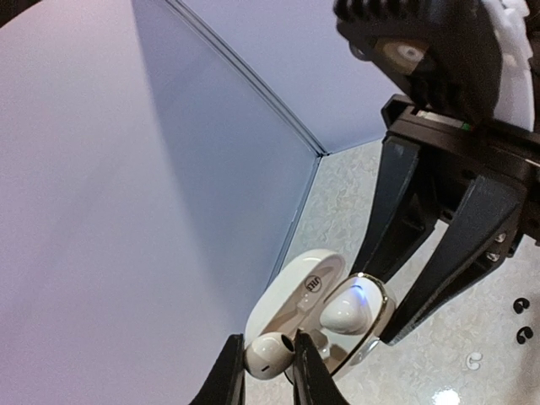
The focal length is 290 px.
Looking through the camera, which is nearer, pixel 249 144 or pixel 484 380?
pixel 484 380

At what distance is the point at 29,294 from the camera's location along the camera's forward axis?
1.283ft

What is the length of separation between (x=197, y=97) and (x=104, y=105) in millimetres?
258

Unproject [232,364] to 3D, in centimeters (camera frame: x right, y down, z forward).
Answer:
(-1.0, 4.7, 7.1)

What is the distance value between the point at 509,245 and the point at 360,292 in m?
0.079

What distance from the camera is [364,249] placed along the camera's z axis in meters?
0.119

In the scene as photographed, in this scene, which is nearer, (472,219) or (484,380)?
(472,219)

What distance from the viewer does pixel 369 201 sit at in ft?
2.214

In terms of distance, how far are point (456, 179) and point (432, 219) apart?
38 mm

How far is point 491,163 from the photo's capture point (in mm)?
87

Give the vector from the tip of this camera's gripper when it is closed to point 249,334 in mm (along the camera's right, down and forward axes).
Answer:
(-7, -1, 7)

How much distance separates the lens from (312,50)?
0.713 m

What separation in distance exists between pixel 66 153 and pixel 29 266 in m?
0.236

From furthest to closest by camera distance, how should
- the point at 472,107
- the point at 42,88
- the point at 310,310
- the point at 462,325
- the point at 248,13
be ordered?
the point at 248,13 → the point at 42,88 → the point at 462,325 → the point at 310,310 → the point at 472,107

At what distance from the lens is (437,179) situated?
12.4 centimetres

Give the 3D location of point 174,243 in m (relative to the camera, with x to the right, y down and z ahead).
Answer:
(-0.210, 0.102, 0.620)

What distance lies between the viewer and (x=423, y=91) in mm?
79

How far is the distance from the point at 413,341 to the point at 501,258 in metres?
0.377

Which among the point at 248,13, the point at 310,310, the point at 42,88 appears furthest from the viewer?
the point at 248,13

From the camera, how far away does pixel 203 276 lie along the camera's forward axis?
2.142 ft

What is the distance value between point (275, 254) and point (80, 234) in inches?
20.42

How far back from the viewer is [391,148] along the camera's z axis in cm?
12.2

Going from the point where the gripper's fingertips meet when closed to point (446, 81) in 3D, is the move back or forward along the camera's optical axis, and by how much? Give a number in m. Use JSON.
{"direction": "back", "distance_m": 0.026}

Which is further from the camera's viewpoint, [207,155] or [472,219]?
[207,155]

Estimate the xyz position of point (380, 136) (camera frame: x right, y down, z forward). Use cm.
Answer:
(35.9, -19.8, 85.6)

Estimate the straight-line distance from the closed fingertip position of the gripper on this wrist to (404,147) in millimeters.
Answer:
100

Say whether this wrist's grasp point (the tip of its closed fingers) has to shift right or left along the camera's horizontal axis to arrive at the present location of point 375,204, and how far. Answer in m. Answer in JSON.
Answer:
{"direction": "right", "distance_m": 0.048}
